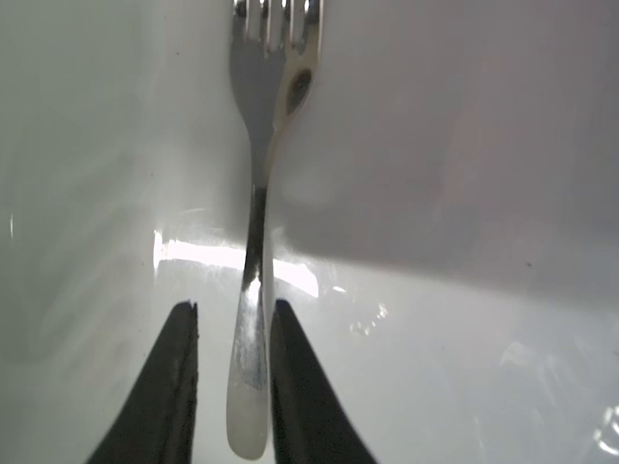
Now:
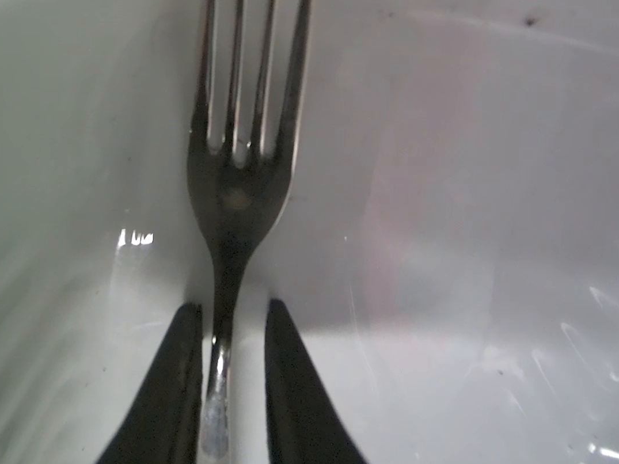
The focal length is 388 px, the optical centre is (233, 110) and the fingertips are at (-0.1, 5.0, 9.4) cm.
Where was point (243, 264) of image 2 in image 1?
[273, 145]
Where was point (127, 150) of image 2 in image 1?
[182, 48]
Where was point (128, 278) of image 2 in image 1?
[179, 165]
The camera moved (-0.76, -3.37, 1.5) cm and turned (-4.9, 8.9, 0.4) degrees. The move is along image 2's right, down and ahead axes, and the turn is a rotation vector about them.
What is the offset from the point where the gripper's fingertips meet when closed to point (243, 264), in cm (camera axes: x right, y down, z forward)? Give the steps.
Match in image 1: (273, 145)
Lens distortion: small
Without the rotation = (273, 145) rotated by (4.9, -8.9, -0.4) degrees = (213, 112)
Shift in y = 112 - 264 = -152 px
Pixels from centre = 112 - 110 = 2 px
Depth = (focal length × move down - pixels from centre × move ahead) / shift = (388 × (-3.37) - 2 × 1.5) / (-152) = (-1307.56 - 3) / (-152) = -1310.56 / (-152) = 8.6 cm
Right of the camera ≈ 0.2 cm
Down from the camera ≈ 3.2 cm
Offset = (right, down, depth) - fingertips = (0.2, 3.2, 8.6) - (-0.1, 5.0, 9.4) = (0.3, -1.8, -0.8) cm
Between the fingers? no
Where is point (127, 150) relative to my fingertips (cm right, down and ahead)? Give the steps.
Match in image 1: (182, 48)
Lens distortion: small
Without the rotation = (182, 48) rotated by (4.9, -8.9, -0.4) degrees = (117, 11)
Shift in y = 11 - 150 = -139 px
Pixels from centre = 11 - 110 = -99 px
Depth = (focal length × move down - pixels from centre × move ahead) / shift = (388 × (-3.37) - (-99) × 1.5) / (-139) = (-1307.56 - (-148.5)) / (-139) = -1159.06 / (-139) = 8.3 cm
Right of the camera = (x - centre x) × depth / focal length = (127 - 233) × 8.3 / 388 = -2.3 cm
Down from the camera = (y - centre y) × depth / focal length = (150 - 110) × 8.3 / 388 = 0.9 cm
Offset = (right, down, depth) - fingertips = (-2.3, 0.9, 8.3) - (-0.1, 5.0, 9.4) = (-2.2, -4.1, -1.1) cm
Between the fingers? no
